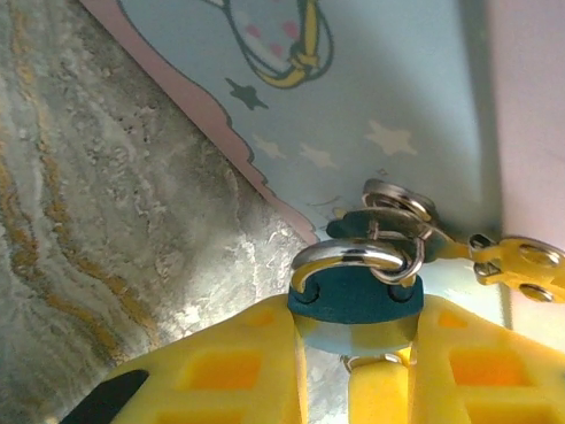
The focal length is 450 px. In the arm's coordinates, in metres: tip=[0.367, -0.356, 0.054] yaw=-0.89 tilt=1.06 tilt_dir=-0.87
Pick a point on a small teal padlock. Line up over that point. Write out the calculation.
Small teal padlock: at (357, 297)
Where the gripper would land: (232, 273)
Error right in the picture ≈ -0.004 m
Error up in the picture ≈ 0.012 m (as if seen from straight overhead; perspective puts the point's pixel below the landing spot)
Picture right, in the arm's axes = (cos(yaw), sin(yaw)) = (cos(-0.89), sin(-0.89)) = (0.629, -0.777)
Picture up, in the arm's axes = (-sin(yaw), cos(yaw)) = (0.777, 0.629)
Move = error right * picture right + error up * picture up = -0.004 * (0.629, -0.777) + 0.012 * (0.777, 0.629) = (0.007, 0.011) m
Goal = tip + move = (0.367, -0.356) + (0.007, 0.011) = (0.374, -0.345) m
Length of the move = sqrt(0.007^2 + 0.011^2) = 0.013 m
Lined up already (within 0.02 m)? 0.013 < 0.02, so yes
